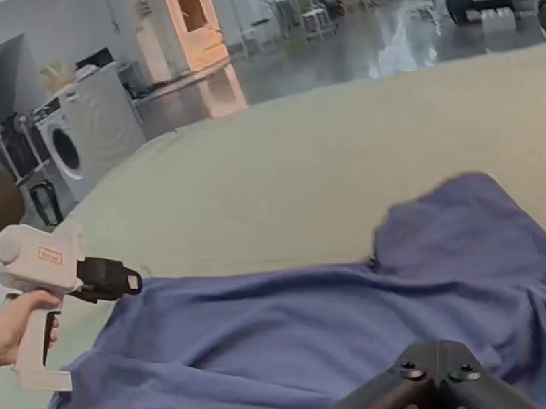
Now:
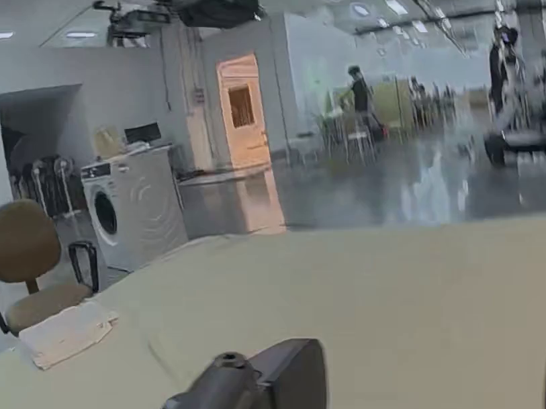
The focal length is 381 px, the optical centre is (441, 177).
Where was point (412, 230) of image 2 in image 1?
[374, 81]
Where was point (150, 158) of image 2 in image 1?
[99, 79]
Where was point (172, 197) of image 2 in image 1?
[129, 113]
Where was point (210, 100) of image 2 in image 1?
[157, 10]
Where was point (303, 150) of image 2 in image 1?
[259, 38]
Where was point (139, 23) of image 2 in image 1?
out of view
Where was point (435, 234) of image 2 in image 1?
[397, 80]
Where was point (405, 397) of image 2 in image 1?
[355, 249]
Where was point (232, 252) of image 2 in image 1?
[187, 140]
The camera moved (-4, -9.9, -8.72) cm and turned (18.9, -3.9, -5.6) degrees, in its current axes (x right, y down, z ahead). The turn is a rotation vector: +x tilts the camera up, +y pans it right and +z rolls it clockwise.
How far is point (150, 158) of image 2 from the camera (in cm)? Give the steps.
In image 1: (99, 79)
Lens distortion: too large to triangulate
Depth by eye ≈ 229.4 cm
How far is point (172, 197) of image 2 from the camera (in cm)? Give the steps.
In image 1: (129, 113)
Lens distortion: too large to triangulate
Depth by eye ≈ 250.6 cm
